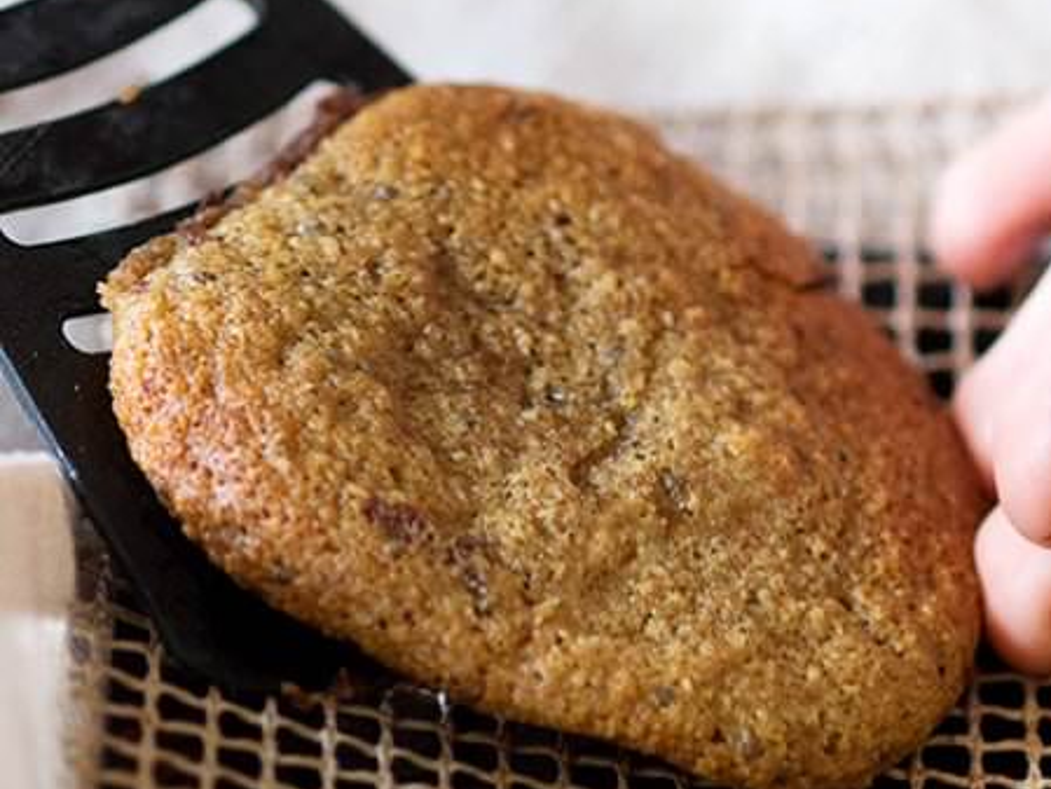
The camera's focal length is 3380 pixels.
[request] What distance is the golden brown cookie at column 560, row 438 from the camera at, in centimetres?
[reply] 31.4 centimetres.
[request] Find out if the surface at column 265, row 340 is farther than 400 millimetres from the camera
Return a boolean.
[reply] False
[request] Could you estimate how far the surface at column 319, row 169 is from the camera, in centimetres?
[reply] 33.0 centimetres from the camera.
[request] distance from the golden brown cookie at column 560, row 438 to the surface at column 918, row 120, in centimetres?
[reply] Estimated: 12.4 centimetres.
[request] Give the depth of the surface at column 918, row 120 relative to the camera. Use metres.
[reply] Looks like 0.424 metres.
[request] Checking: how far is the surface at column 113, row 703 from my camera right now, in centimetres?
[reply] I'd estimate 30.1 centimetres.
